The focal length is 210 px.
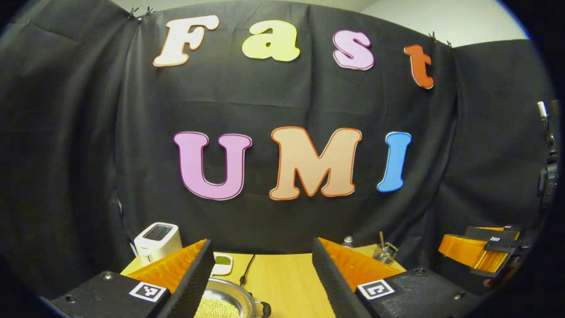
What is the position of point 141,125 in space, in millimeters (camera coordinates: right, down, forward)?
(-585, -154, 679)

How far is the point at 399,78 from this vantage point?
688 millimetres

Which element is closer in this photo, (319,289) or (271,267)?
(319,289)

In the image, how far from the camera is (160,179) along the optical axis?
2.375 ft

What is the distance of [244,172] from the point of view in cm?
72.9

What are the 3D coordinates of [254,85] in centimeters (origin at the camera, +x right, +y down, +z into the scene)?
(-9.6, -30.1, 68.1)

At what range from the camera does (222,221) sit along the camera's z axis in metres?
0.769

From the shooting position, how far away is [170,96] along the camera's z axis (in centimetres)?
67.0

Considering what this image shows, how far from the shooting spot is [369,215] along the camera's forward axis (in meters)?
0.812

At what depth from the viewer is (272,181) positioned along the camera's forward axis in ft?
2.433

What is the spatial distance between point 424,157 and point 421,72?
0.439m

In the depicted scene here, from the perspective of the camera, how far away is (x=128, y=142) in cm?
68.5

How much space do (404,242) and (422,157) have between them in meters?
0.532

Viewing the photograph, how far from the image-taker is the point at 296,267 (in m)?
0.713

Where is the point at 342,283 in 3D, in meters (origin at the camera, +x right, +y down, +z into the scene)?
(0.033, 0.073, 0.083)

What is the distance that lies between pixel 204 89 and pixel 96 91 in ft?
1.601

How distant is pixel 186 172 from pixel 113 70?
64.5 cm

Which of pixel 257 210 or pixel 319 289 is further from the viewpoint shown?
pixel 257 210

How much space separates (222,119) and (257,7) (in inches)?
23.93

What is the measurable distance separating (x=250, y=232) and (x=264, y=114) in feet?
1.772
